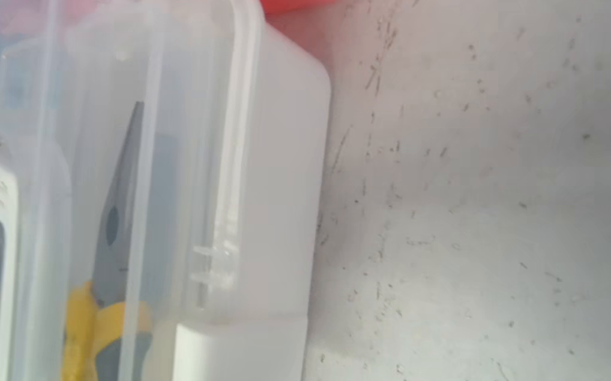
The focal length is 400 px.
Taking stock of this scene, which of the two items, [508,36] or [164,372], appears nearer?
[164,372]

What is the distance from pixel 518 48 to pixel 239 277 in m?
0.128

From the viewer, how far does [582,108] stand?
0.156m

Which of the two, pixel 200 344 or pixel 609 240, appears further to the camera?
pixel 609 240

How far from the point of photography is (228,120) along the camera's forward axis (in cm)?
13.6

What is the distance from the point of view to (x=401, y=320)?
0.178m

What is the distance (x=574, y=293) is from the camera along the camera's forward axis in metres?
0.153

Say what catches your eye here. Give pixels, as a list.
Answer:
- white latch [246,357]

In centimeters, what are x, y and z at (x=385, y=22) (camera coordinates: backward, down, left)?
(-19.2, -7.0, -3.3)

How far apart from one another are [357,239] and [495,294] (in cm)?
5.4

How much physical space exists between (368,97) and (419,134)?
2.8 centimetres

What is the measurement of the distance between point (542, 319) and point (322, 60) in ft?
0.436

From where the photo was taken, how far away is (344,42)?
201 mm

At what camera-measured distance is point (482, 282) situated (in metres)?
0.166

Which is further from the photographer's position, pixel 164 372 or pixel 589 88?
pixel 589 88

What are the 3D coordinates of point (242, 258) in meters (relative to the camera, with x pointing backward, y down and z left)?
(-0.141, 0.022, 0.023)

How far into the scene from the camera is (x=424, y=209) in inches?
6.99

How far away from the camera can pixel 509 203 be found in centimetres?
16.4
